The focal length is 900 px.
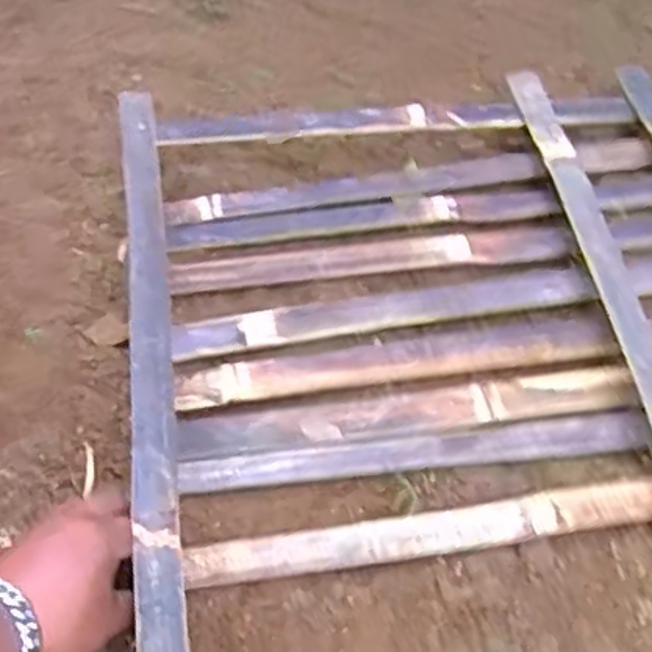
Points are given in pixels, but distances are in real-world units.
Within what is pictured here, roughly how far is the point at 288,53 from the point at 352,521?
481 millimetres

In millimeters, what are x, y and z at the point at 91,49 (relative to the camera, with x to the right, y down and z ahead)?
(-238, -278, 893)

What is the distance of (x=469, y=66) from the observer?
889mm

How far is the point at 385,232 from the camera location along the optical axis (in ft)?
2.49

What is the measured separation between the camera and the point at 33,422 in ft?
2.19

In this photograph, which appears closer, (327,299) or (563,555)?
(563,555)

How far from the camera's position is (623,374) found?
0.69m

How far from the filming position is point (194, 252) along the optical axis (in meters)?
0.74

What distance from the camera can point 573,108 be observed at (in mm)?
825

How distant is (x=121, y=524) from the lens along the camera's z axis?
0.55 metres

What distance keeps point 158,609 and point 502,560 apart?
23.6 cm

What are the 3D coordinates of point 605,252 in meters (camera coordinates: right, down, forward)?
(0.211, -0.055, 0.704)

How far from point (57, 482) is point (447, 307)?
32.9 cm

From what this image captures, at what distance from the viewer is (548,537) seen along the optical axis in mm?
622

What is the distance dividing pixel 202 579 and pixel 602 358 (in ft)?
1.12

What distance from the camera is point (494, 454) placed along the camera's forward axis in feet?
2.15

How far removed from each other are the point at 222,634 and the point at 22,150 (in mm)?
479

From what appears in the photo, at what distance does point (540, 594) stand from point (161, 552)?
25.3 centimetres

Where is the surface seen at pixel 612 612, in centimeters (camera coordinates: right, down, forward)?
(18.5, 18.8, 59.7)
